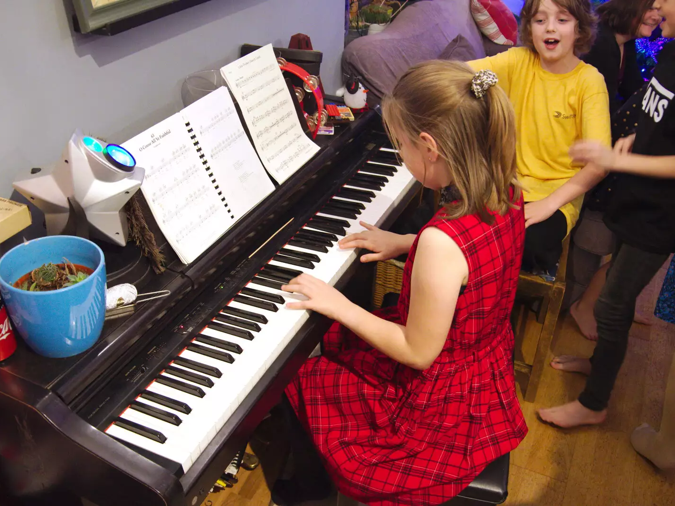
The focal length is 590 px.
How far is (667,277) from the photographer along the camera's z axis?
6.01ft

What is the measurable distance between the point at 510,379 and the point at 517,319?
49.2 inches

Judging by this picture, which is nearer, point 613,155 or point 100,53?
point 100,53

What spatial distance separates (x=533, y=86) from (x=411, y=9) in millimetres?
1235

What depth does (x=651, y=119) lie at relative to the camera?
1855 millimetres

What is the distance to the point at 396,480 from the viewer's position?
1.40 meters

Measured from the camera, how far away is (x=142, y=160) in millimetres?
1339

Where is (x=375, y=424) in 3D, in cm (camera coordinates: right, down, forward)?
(10, 45, 153)

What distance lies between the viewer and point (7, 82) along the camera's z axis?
1326mm

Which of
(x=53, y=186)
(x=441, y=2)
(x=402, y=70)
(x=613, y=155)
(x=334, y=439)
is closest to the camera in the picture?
(x=53, y=186)

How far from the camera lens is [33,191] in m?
1.26

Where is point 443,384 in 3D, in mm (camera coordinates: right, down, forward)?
(279, 346, 1546)

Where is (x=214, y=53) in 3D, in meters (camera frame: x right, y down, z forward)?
(-0.40, -0.65, 1.93)

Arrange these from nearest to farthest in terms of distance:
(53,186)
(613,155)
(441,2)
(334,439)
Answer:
(53,186), (334,439), (613,155), (441,2)

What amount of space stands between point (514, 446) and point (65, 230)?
1199 mm

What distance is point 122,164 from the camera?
123cm

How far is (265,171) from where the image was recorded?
1738mm

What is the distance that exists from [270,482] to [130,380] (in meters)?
0.99

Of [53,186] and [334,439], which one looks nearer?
[53,186]

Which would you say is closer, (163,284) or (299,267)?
(163,284)

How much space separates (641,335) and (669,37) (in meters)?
1.53

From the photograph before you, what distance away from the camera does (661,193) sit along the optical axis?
1873 mm

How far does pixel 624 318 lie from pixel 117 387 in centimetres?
170
